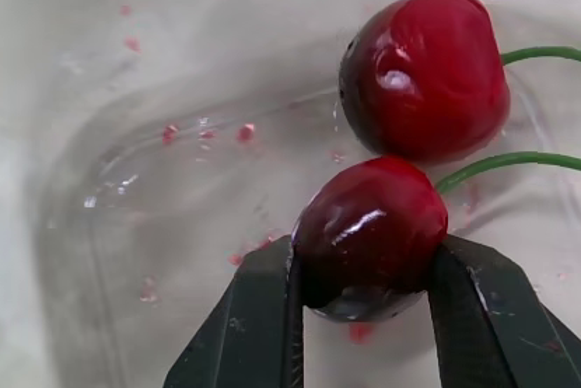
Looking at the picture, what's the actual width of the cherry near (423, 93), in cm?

Approximately 3.0 cm.

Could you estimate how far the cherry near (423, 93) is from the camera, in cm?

Its depth is about 9.5 cm.

